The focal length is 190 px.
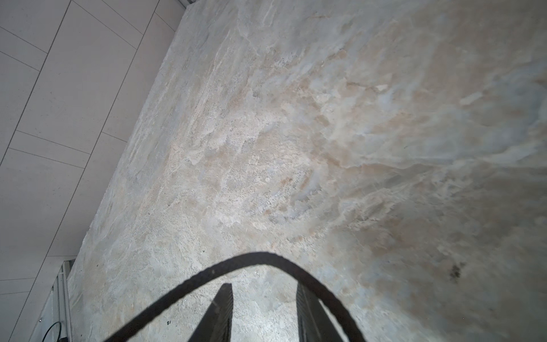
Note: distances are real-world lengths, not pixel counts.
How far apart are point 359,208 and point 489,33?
13.4cm

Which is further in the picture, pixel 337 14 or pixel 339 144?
pixel 337 14

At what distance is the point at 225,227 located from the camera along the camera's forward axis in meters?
0.217

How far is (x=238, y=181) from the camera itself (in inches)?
8.81

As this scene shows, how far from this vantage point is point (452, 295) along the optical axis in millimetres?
107

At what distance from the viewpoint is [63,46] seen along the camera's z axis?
402mm

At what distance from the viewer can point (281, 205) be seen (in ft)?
0.600

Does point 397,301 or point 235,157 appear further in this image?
point 235,157

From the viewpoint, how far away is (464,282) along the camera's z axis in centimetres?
10.5

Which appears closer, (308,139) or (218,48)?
(308,139)

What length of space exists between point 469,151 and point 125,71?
2.106 feet

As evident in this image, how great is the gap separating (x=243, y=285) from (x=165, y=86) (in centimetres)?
42.9

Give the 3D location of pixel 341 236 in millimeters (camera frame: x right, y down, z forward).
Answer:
(59, 37, 146)

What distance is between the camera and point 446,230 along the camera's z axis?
11.4cm

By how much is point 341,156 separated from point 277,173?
0.063 meters

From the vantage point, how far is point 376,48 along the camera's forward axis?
0.547 ft

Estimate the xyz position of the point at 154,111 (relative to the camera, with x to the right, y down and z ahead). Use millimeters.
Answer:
(-241, -150, 425)
